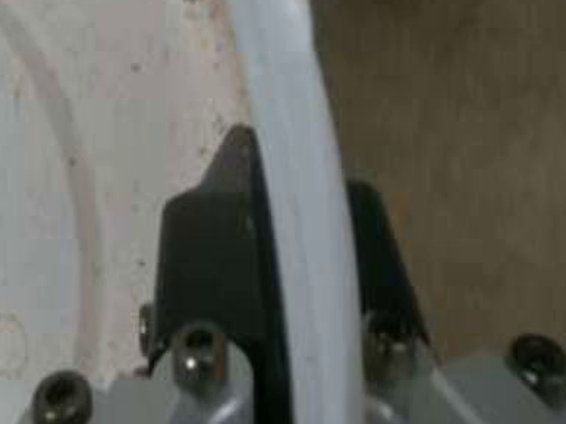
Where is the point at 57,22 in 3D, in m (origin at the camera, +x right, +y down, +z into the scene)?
(-0.057, -0.036, 0.173)

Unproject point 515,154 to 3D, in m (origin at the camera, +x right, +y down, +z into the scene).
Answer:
(0.229, -0.044, 0.738)

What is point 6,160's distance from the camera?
179 millimetres

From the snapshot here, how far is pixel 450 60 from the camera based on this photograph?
0.742 metres

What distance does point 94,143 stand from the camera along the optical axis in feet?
0.581

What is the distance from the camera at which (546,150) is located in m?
0.731

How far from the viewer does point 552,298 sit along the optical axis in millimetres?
727

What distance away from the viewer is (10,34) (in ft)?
0.571

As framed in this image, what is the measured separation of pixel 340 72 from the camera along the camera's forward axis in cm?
75.5

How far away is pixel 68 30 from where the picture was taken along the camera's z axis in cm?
17.3

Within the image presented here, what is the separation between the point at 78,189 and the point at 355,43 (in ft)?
1.979

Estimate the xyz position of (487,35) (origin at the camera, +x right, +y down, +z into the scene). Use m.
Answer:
(0.203, -0.133, 0.731)

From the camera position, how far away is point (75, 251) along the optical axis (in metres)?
0.181
